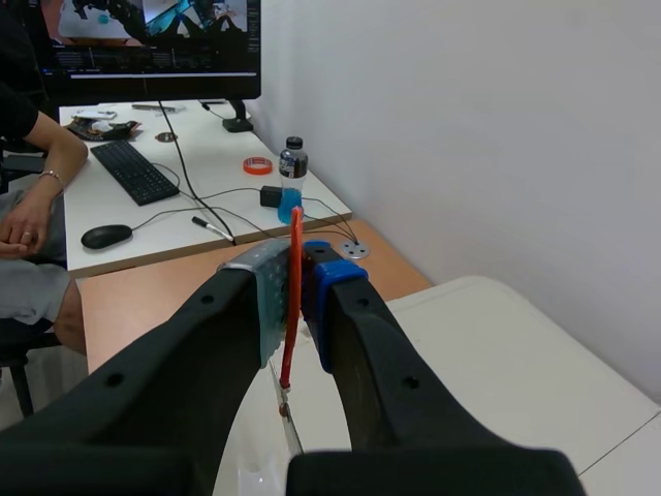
Estimate the camera's range to the spot at (170, 240). Answer: 0.948 m
Check whether the distance from the camera to the monitor seen at (155, 36) is below 0.6 m. Yes or no? Answer: no
For this image, determine the depth of the keyboard seen at (129, 171). Answer: 1.159 m
Depth of the mouse seen at (105, 237) from the viewer? Answer: 0.905 m
